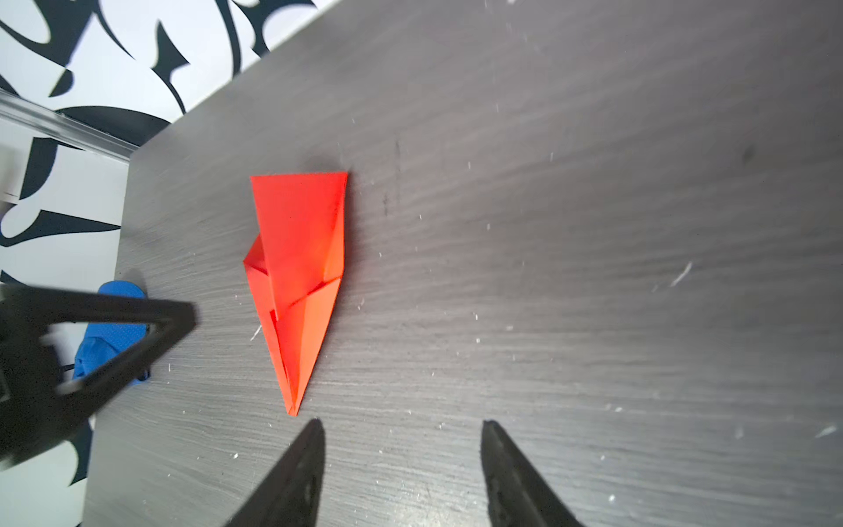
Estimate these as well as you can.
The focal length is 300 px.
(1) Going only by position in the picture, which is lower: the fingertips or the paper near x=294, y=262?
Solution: The fingertips
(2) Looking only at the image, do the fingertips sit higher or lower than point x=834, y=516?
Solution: Higher
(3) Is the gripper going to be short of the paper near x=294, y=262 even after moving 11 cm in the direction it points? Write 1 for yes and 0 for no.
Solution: 1
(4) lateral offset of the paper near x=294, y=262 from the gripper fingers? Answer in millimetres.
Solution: Left by 87 mm
